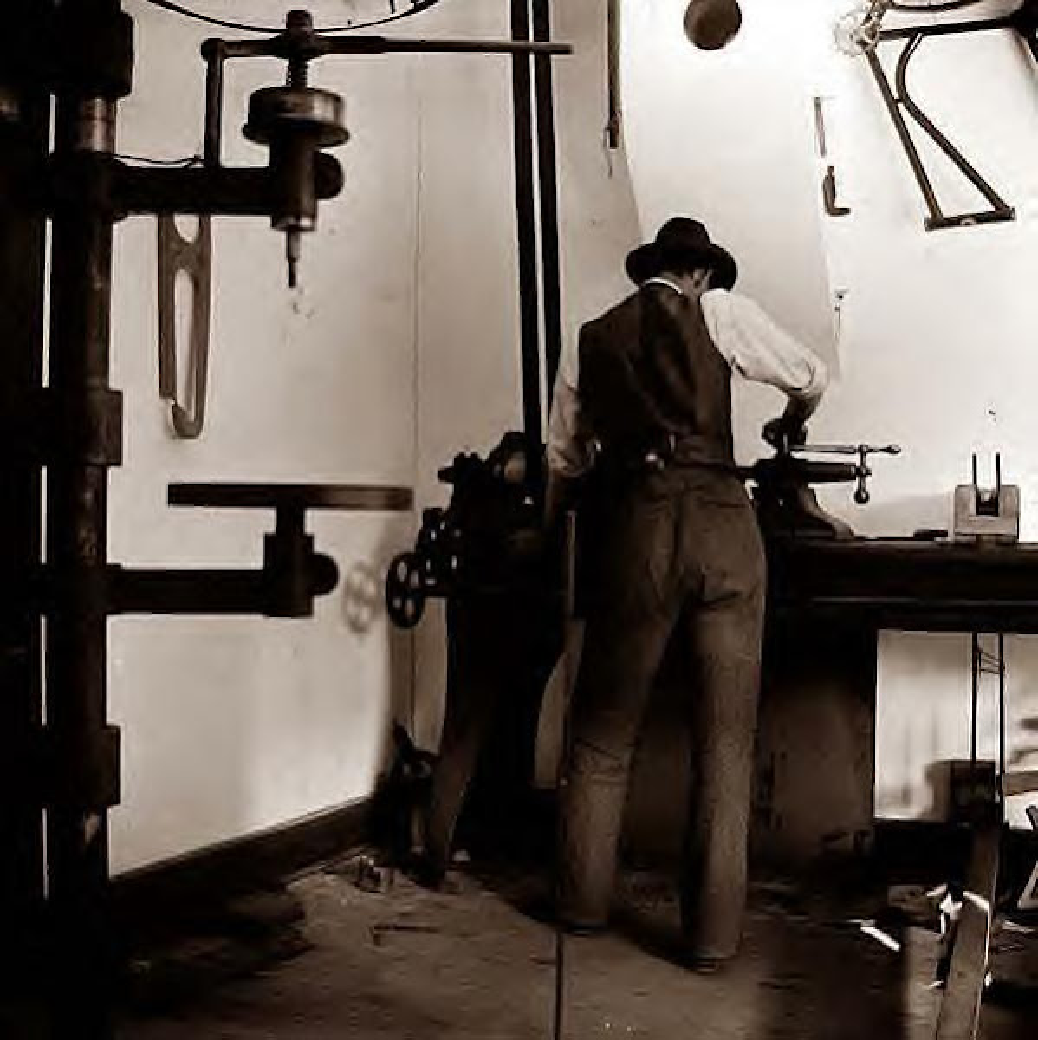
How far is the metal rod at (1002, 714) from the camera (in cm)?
407.4
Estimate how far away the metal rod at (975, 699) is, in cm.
410.2
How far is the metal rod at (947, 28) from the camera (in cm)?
414.1
